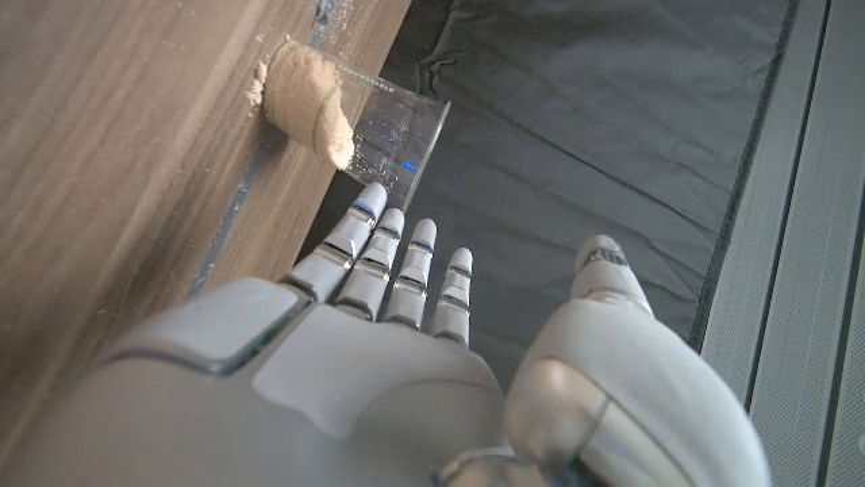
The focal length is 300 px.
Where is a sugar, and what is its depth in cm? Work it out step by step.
Location: (312, 107)
Edge pixels: (292, 138), (337, 70)
Apparent span = √((337 - 292)² + (138 - 70)²) = 82 px
Actual span ≈ 5.8 cm
Depth = focal length × actual span / apparent span = 300 × 5.8 / 82 = 21.2 cm
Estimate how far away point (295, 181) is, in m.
0.348
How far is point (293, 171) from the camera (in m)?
0.330
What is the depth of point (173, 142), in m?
0.155
